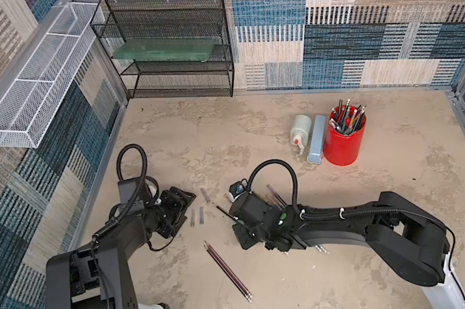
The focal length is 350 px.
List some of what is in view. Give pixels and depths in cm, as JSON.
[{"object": "white wire mesh basket", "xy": [21, 119], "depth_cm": 71.3}, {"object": "red pencil cup", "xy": [340, 151], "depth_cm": 104.0}]
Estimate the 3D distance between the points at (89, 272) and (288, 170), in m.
0.41
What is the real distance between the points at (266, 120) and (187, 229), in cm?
42.3
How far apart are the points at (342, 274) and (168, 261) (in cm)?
42.7
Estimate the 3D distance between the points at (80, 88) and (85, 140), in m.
0.15
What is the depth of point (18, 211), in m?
0.77
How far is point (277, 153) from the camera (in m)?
1.07
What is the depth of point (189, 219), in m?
0.94
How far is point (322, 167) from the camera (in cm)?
103.9
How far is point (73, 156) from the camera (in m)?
0.97
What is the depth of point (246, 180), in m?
0.82
